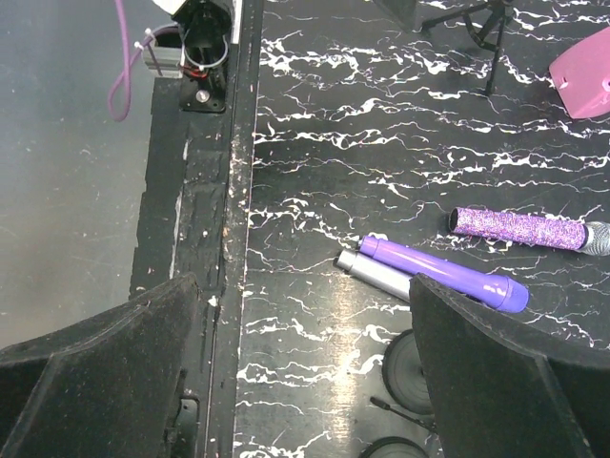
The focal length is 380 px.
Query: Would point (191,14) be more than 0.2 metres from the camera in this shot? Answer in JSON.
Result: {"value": true}
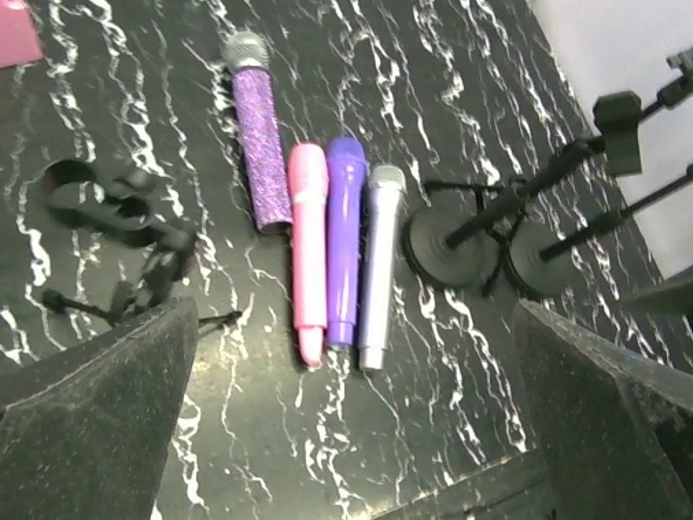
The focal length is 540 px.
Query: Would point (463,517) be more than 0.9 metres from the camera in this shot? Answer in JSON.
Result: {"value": false}
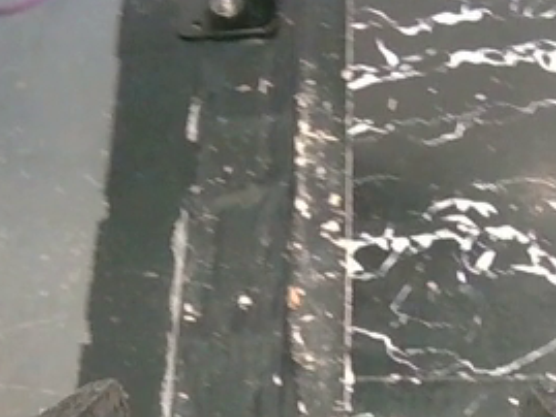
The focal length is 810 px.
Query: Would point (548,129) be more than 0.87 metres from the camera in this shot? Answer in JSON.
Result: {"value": false}
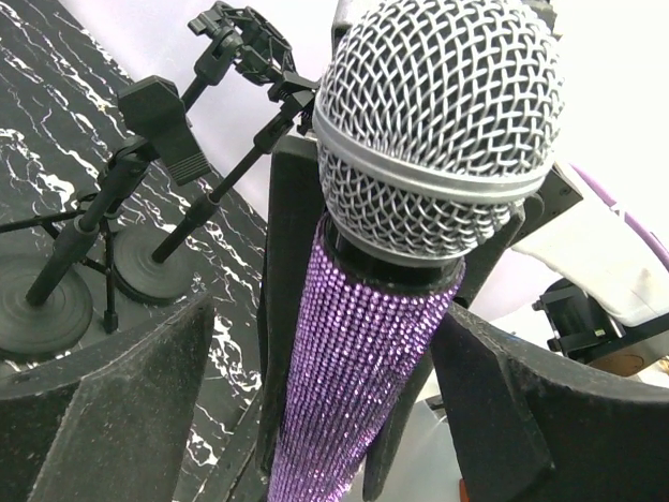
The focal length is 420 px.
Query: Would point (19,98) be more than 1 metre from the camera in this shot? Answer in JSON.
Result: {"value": false}
